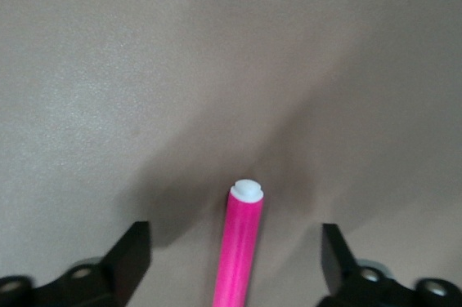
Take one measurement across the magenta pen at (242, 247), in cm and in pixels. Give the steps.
Actual span ~ 1.6 cm
Edge pixels: (221, 245), (255, 249)
Span in the image = sqrt((255 - 221)**2 + (249 - 245)**2) = 34 px
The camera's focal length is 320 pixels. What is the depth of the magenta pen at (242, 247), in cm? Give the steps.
Distance from the camera = focal length * actual span / span in the image = 320 * 1.6 / 34 = 15.1 cm
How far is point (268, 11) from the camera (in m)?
0.133
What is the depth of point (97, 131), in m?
0.140
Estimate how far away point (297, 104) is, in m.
0.143
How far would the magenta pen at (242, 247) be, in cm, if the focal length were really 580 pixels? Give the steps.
Distance from the camera = focal length * actual span / span in the image = 580 * 1.6 / 34 = 27.3 cm
